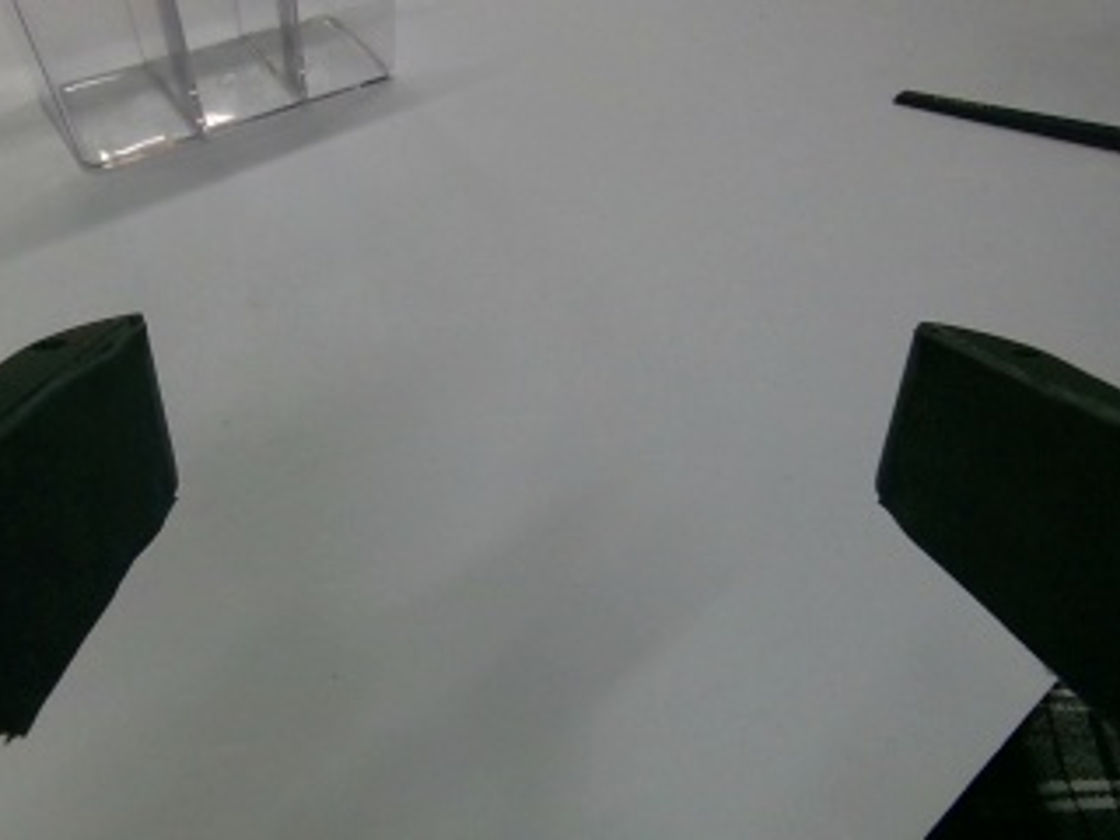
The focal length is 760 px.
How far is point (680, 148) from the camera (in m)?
0.296
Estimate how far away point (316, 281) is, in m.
0.239
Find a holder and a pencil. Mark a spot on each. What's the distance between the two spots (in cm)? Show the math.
Holder: pixel (208, 71), depth ≈ 26.2 cm
Pencil: pixel (1058, 131), depth ≈ 31.9 cm
Offset across the image ≈ 33.9 cm
Depth offset = 31.9 − 26.2 = 5.7 cm
Straight-line distance = √(offset across the image² + depth offset²) = √(33.9² + 5.7²) = 34.4 cm
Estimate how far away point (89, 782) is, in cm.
15.1
